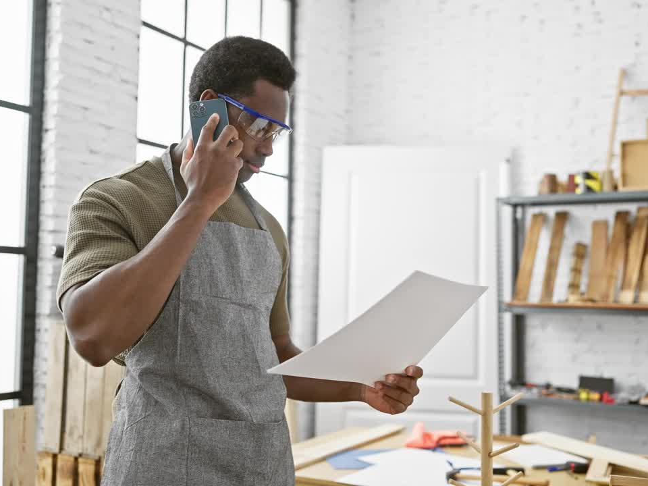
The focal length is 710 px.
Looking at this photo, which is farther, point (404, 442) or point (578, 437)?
point (578, 437)

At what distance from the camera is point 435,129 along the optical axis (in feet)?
15.6

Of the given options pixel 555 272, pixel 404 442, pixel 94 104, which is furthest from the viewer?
pixel 555 272

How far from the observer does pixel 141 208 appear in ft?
4.28

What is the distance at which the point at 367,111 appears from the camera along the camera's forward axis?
4.99m

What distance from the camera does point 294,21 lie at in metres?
4.70

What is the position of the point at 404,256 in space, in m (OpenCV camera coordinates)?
(0.50, 0.09, 4.40)

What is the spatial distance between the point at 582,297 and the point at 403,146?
1424 millimetres

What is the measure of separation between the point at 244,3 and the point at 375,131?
125 centimetres

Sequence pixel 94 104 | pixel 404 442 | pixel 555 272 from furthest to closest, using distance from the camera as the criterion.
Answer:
pixel 555 272 → pixel 94 104 → pixel 404 442

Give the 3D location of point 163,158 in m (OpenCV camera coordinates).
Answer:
(-0.32, -0.17, 1.44)

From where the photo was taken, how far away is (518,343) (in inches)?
173

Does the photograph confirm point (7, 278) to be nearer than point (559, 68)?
Yes

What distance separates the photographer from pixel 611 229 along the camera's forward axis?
13.8 ft

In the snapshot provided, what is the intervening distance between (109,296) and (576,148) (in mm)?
3813

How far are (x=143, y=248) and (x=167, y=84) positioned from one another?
2.60 m

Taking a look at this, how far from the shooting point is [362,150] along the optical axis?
452 centimetres

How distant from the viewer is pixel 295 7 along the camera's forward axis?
4715 millimetres

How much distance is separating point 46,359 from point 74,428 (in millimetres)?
479

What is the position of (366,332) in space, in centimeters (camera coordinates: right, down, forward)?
(7, 15, 122)

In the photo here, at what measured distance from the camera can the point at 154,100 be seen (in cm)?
359

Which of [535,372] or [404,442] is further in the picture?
[535,372]

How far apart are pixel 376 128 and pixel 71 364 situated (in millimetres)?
3009
